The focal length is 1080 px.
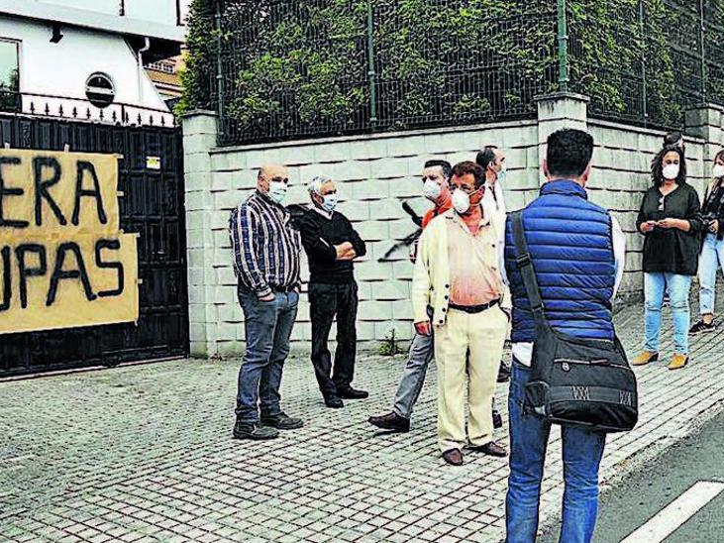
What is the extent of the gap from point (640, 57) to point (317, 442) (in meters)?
7.48

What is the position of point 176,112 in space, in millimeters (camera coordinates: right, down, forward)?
(-2531, -2176, 14912)

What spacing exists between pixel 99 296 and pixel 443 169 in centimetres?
512

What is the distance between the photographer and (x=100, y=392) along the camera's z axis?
32.6ft

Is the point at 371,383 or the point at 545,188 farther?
the point at 371,383

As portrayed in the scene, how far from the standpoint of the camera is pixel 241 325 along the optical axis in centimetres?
1222

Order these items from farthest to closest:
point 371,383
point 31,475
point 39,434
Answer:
point 371,383
point 39,434
point 31,475

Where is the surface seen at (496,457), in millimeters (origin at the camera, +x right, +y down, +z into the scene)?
(857, 1181, 6831)

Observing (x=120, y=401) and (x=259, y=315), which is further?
(x=120, y=401)

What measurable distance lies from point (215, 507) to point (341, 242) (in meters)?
3.38

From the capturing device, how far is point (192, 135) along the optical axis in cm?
1237

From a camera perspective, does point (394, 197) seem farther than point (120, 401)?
Yes

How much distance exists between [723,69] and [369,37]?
5.87 metres

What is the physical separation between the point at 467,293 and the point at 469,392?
673 millimetres

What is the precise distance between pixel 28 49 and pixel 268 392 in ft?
35.1

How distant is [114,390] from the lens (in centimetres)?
1001

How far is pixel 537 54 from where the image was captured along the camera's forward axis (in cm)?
1123

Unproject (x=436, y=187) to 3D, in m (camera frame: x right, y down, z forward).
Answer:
(0.50, -0.57, 7.28)

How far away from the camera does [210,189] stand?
12.3m

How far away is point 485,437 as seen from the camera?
270 inches

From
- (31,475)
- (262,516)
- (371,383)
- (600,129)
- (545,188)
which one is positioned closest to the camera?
(545,188)

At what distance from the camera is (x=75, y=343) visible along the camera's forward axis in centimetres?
1114

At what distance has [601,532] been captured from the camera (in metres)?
5.38
